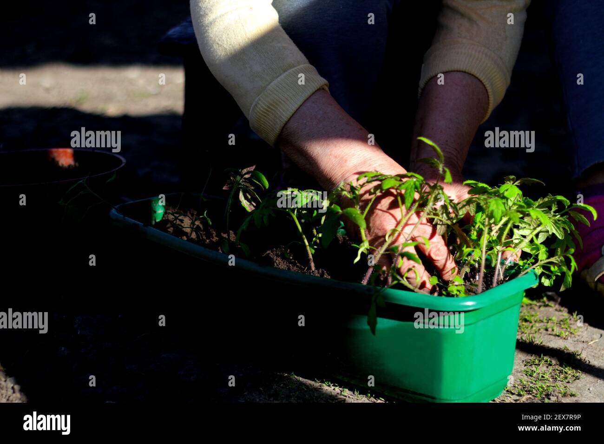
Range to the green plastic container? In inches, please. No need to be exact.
39
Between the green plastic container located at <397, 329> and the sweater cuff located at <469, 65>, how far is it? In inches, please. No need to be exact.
15
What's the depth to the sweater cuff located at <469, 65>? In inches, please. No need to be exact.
46
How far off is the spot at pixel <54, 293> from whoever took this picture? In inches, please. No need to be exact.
50
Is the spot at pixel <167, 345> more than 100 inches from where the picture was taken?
no
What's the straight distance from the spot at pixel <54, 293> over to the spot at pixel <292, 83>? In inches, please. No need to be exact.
18
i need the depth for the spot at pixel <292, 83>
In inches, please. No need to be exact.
42
